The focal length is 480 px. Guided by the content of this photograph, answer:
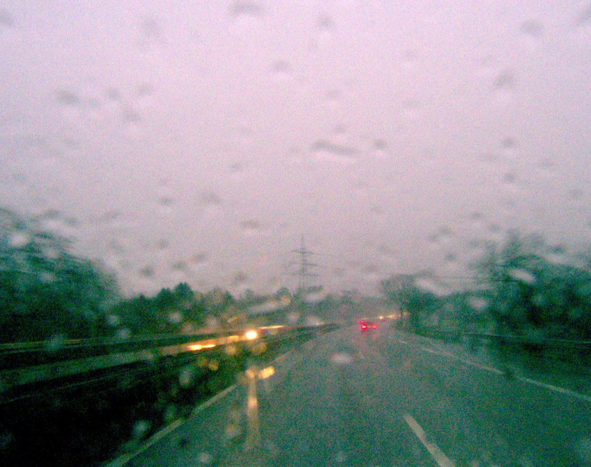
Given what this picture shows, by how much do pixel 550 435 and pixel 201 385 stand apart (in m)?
7.77

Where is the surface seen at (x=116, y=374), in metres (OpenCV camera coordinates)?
(-2.96, 2.31, 7.94)

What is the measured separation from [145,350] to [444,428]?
6.56 meters

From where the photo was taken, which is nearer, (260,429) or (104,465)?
(104,465)

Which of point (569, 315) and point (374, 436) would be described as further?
point (569, 315)

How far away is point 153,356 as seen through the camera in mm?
10342

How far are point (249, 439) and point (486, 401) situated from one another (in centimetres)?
481

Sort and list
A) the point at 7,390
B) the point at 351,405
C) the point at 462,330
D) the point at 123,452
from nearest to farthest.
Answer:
the point at 123,452
the point at 7,390
the point at 351,405
the point at 462,330

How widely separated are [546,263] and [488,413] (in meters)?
24.7

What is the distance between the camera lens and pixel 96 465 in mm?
5092

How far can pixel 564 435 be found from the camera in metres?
5.69

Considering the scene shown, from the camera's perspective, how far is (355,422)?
679 centimetres

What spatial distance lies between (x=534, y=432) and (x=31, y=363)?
6.62 metres

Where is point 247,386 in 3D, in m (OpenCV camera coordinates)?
(-1.16, 3.63, 11.33)

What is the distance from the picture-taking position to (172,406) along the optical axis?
335 inches

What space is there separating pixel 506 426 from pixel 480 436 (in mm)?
783

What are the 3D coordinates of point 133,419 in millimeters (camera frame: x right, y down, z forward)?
(-2508, 2822, 7289)

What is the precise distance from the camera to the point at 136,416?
749 cm

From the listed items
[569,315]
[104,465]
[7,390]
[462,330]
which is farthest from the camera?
[462,330]

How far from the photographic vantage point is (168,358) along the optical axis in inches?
456

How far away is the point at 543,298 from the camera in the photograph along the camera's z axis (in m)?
29.3

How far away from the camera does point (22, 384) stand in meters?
6.66

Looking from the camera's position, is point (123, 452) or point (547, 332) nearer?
point (123, 452)
